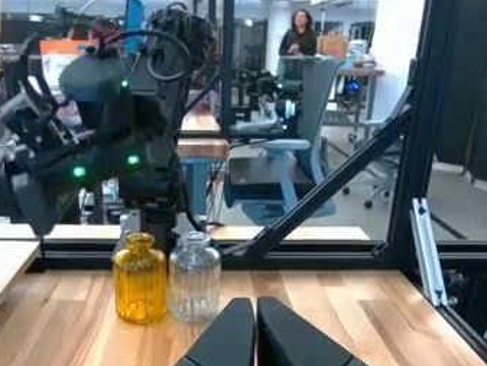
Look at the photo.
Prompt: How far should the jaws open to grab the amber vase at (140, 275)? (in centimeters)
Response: 5.9 centimeters, roughly.

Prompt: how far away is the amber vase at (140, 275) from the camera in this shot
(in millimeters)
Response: About 538 millimeters.

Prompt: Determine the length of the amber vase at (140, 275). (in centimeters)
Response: 10.5 centimeters.

